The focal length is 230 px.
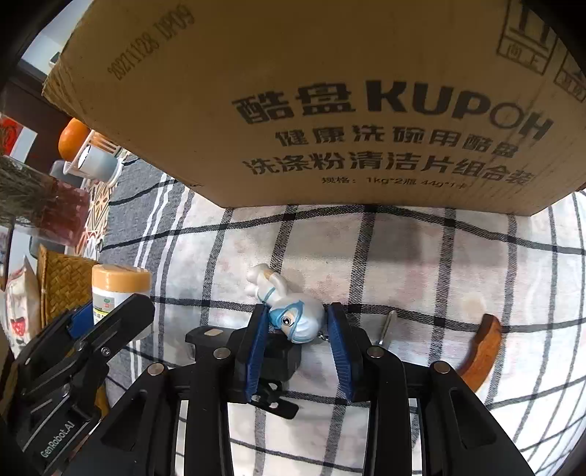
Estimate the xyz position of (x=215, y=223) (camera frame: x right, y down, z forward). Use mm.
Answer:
(-62, -22, 165)

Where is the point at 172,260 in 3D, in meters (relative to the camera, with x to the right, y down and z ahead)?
(-0.107, 0.007, 0.173)

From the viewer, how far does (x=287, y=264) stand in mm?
141

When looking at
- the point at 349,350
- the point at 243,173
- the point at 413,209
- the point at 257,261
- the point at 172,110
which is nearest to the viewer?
the point at 172,110

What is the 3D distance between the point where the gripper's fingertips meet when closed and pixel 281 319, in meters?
0.024

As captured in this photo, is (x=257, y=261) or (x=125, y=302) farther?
(x=257, y=261)

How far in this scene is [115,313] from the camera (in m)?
0.082

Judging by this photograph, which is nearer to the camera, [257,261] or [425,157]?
[425,157]

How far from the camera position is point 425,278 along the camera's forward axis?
11.4cm

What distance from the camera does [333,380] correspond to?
119mm

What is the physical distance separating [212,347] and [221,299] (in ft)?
0.136

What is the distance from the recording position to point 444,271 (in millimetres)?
111

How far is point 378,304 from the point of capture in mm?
120

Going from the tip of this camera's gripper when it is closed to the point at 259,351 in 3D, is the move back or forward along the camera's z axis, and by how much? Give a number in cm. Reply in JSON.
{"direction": "back", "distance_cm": 4.4}

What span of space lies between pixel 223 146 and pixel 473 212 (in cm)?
14.5

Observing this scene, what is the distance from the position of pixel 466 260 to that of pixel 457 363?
0.205 ft

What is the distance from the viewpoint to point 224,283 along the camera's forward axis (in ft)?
0.501

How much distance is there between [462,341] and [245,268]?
148 mm

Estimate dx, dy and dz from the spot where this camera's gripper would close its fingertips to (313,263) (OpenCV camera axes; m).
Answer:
(0.009, -0.030, 0.007)

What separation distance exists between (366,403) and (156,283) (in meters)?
0.192

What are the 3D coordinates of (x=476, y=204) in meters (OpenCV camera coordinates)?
(0.103, -0.028, 0.097)

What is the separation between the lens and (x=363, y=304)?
0.123m

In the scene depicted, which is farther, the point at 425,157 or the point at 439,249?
the point at 439,249

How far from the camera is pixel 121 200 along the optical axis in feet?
0.740

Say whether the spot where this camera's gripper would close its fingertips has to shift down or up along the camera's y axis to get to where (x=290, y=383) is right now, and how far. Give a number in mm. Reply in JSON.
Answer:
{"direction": "down", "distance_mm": 46}

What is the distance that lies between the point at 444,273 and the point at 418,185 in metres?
0.055

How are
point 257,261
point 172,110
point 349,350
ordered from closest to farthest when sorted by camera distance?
point 172,110 < point 349,350 < point 257,261
